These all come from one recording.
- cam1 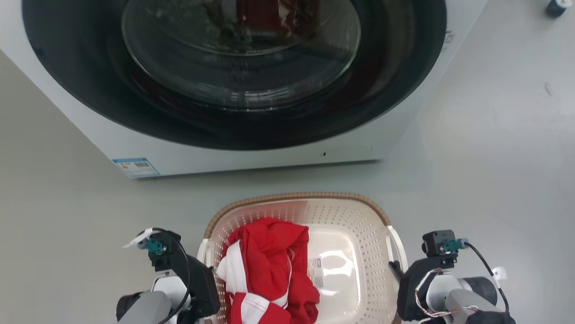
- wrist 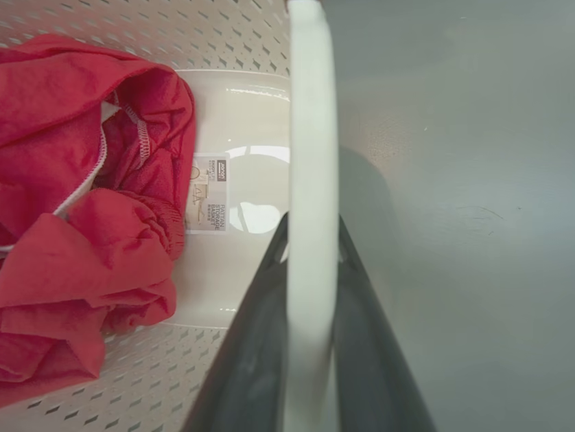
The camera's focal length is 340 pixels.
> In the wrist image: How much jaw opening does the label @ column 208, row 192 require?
26 millimetres
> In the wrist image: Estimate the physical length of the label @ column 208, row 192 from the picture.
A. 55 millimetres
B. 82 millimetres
A.
